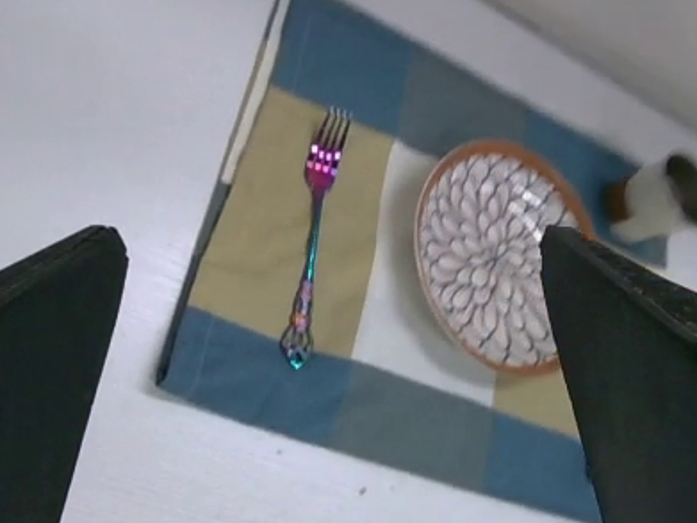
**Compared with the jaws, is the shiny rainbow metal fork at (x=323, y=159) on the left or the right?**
Left

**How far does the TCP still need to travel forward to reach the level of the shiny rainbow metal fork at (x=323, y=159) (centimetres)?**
28 cm

